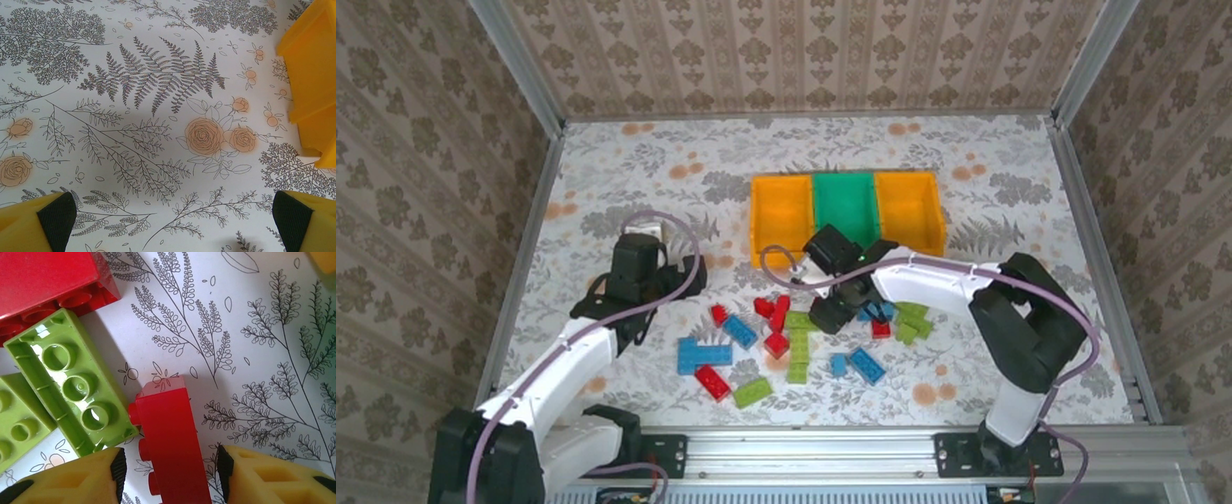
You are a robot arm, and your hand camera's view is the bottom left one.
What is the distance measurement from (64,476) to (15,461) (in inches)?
1.55

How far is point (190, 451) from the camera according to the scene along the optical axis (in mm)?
79

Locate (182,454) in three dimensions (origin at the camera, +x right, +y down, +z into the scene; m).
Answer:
(0.005, 0.030, 0.079)

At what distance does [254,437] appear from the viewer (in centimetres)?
10.9

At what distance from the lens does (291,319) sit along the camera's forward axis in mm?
100

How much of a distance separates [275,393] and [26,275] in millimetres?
117

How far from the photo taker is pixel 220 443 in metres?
0.11

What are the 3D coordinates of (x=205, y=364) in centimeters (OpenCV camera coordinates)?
(1.8, -0.7, 10.3)

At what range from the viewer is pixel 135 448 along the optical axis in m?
0.11

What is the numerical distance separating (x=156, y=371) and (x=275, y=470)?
65mm

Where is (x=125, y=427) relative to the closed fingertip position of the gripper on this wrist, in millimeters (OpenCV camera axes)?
(-22, -12, 5)

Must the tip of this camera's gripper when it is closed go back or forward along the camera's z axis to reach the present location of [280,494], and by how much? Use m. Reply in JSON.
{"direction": "back", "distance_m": 0.036}

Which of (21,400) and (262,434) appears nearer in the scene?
(21,400)

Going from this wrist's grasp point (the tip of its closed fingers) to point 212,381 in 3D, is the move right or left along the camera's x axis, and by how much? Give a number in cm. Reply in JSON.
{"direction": "right", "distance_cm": 2.1}

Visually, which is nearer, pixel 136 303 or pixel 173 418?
pixel 173 418

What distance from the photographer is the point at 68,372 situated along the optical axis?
9.5 cm

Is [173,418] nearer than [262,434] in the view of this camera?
Yes

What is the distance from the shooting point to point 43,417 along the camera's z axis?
0.09 m

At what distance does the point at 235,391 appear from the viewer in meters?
0.10

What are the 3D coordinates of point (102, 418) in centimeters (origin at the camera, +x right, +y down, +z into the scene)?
(-3.2, 1.9, 9.7)

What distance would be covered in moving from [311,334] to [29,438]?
5.46 inches

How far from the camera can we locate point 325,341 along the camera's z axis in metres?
0.10

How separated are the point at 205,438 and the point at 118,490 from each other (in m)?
0.05

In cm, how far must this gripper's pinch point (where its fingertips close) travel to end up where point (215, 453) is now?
3.0

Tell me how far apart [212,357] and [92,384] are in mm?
59
